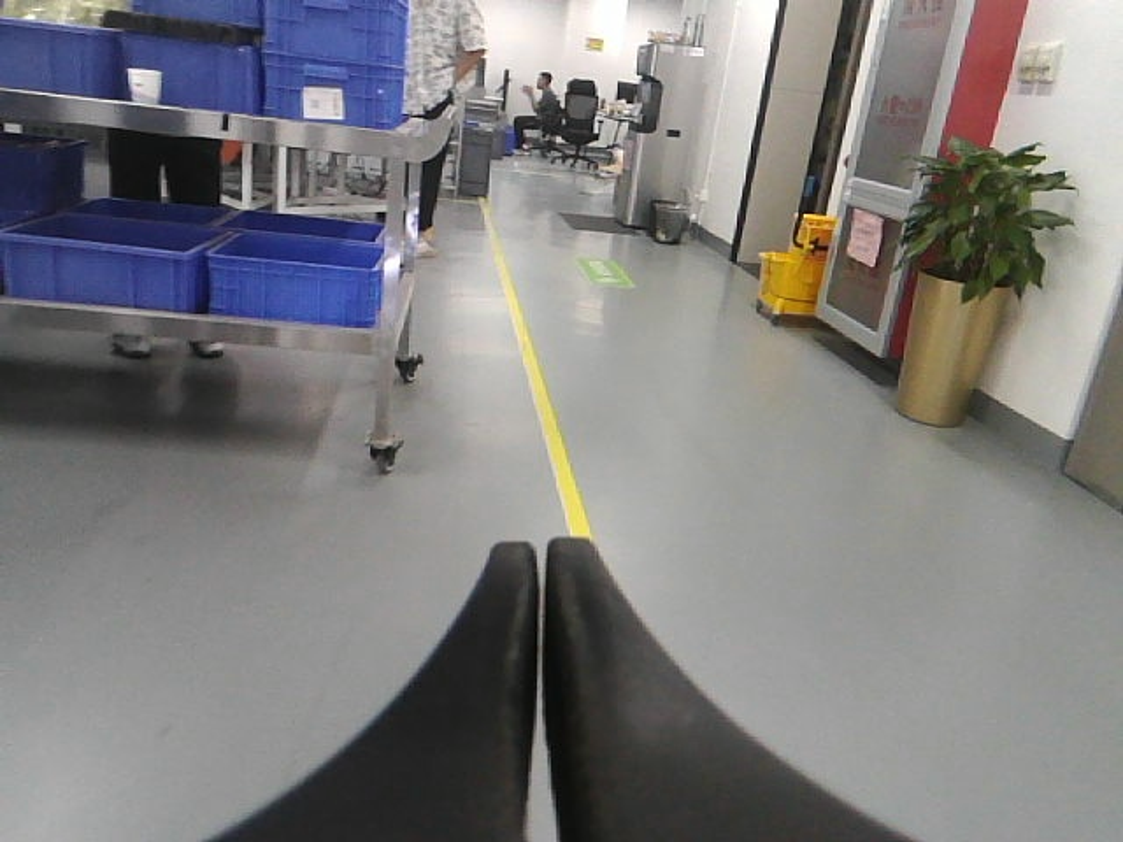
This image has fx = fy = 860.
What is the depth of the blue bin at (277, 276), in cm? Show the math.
True size: about 40.6 cm
Opposite edges: (210, 271), (379, 286)
Apparent size = sqrt((379 - 210)^2 + (286 - 271)^2) = 170 px
Distance from the camera = focal length * true size / apparent size = 860 * 40.6 / 170 = 205.4 cm
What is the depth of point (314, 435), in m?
2.451
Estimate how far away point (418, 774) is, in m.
0.065
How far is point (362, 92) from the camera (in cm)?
211.3
